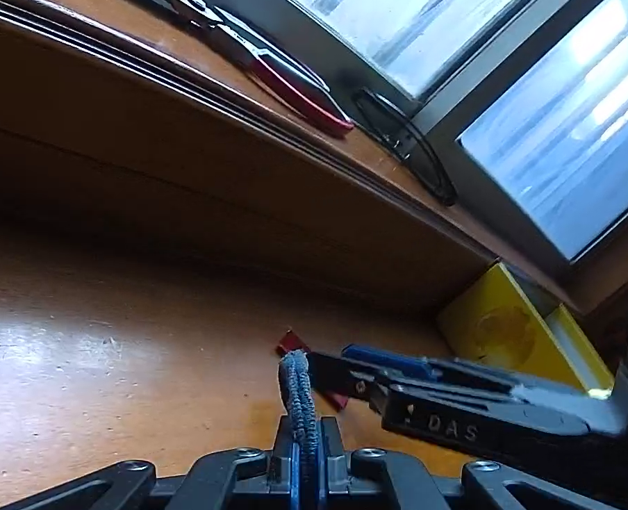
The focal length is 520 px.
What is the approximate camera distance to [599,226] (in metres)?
1.01

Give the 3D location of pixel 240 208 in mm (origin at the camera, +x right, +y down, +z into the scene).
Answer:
(-40, -26, 280)

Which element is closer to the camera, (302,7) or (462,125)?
(302,7)

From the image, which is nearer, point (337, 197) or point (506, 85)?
point (337, 197)

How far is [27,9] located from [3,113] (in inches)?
1.63

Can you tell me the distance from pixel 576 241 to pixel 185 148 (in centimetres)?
101.8

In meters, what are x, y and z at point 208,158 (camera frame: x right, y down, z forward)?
(-0.050, -0.046, 0.242)

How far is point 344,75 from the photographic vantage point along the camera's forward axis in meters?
0.44

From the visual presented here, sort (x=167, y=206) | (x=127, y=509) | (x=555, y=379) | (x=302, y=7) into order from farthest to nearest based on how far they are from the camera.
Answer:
(x=555, y=379) → (x=302, y=7) → (x=167, y=206) → (x=127, y=509)

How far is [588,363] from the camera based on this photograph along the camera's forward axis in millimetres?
716

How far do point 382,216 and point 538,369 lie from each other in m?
0.25

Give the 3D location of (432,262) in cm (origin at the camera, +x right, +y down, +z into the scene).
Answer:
(10.4, 0.6, 44.9)

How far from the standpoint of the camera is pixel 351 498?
0.09 metres

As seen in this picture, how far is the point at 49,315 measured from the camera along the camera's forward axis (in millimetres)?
194

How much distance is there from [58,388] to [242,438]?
0.293 ft

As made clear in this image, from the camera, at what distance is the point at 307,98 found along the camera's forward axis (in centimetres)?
33.6

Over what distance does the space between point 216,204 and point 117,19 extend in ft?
0.36

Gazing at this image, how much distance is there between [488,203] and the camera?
0.66m

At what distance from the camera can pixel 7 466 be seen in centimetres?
13.7

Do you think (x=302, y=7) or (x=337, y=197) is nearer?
(x=337, y=197)

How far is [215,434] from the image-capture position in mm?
216

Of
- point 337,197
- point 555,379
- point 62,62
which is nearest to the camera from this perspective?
point 62,62

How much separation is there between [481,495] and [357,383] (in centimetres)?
16.9
